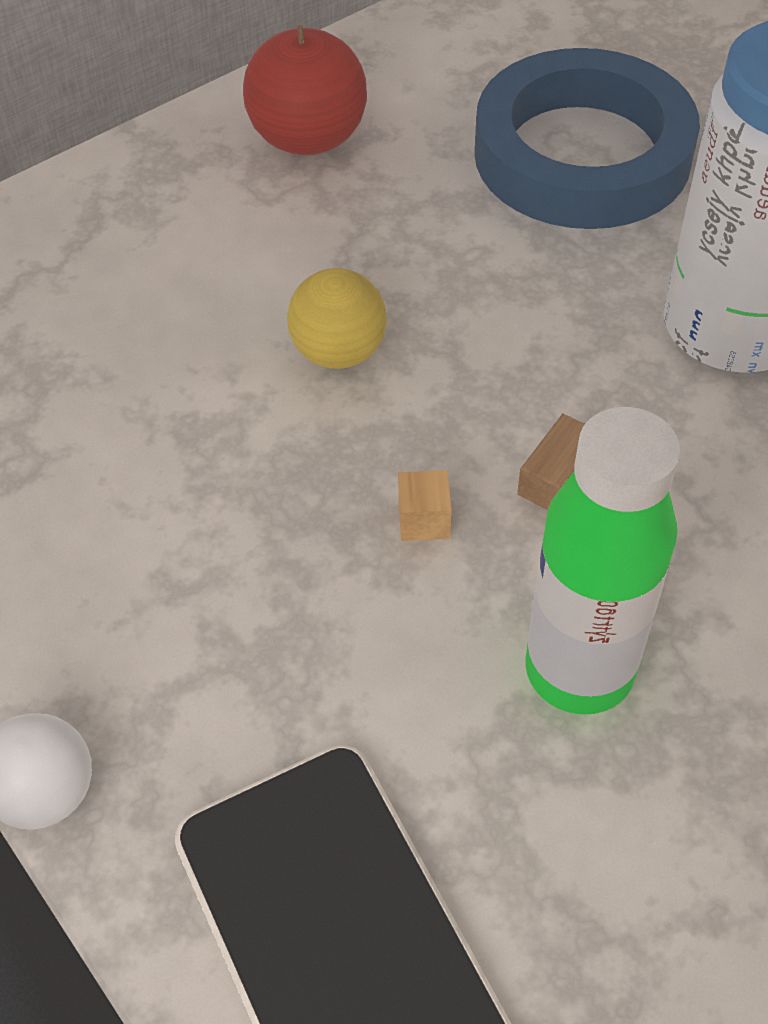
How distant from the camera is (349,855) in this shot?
45.2 centimetres

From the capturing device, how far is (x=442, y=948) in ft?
1.422

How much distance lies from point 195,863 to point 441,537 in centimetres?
16.5

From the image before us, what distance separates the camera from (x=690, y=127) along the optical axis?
64.8cm

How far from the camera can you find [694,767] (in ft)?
1.568

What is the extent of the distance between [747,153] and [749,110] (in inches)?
0.64

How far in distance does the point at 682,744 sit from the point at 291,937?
158 mm

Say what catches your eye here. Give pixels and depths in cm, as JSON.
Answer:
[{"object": "block", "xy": [550, 462], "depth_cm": 53.4}]

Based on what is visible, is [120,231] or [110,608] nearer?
[110,608]

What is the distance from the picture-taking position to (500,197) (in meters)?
0.653

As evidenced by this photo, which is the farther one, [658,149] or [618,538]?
[658,149]

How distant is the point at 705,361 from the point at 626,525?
205 mm

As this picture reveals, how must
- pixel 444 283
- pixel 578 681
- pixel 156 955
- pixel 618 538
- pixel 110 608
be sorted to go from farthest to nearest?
pixel 444 283, pixel 110 608, pixel 578 681, pixel 156 955, pixel 618 538

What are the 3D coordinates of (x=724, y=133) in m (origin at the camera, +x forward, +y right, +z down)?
(0.496, 0.129, -0.143)

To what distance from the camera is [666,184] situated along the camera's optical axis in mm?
635

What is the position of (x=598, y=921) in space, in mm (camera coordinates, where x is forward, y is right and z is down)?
(446, 73, 139)

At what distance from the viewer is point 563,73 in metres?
0.677

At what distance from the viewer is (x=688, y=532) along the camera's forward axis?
537 millimetres
